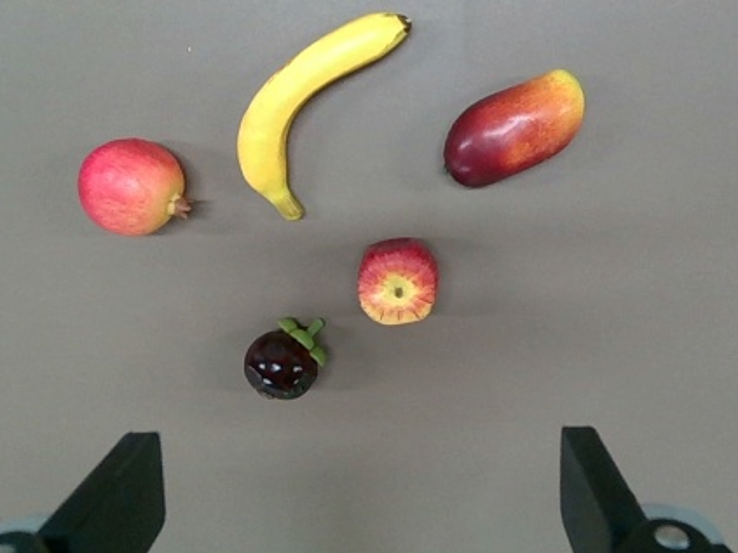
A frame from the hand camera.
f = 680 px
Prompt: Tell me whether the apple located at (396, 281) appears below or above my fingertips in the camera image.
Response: above

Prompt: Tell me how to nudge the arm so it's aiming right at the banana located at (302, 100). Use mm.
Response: left by 73 mm / up by 99 mm

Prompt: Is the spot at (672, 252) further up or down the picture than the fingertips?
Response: up

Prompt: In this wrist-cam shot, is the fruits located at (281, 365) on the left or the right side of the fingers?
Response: left

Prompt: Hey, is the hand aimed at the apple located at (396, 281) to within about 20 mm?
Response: no

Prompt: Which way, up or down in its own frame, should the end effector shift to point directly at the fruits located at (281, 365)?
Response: down

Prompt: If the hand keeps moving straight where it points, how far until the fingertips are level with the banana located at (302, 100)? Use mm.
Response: 376 mm

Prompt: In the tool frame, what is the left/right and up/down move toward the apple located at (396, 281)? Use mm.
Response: right by 1 mm / down by 41 mm

